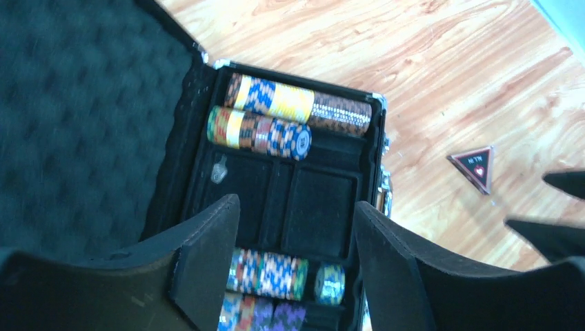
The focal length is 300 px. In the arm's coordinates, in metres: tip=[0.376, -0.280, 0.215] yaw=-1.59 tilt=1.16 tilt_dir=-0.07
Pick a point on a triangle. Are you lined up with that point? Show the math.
Triangle: at (472, 161)
Spot straight below the gripper: (275, 233)
Error right in the image ≈ 0.254 m
Error up in the image ≈ 0.100 m
Image right, in the arm's axes = (cos(yaw), sin(yaw)) = (cos(-1.59), sin(-1.59)) = (-0.019, -1.000)
Image up, in the arm's axes = (-sin(yaw), cos(yaw)) = (1.000, -0.019)
Move = error right × image right + error up × image up = 0.254 × (-0.019, -1.000) + 0.100 × (1.000, -0.019) = (0.095, -0.256) m
New position = tip + move = (0.376, -0.280) + (0.095, -0.256) = (0.471, -0.536) m
Length of the move = √(0.095² + (-0.256)²) = 0.273 m
Lined up (within 0.02 m)? 0.273 ≥ 0.02, so no
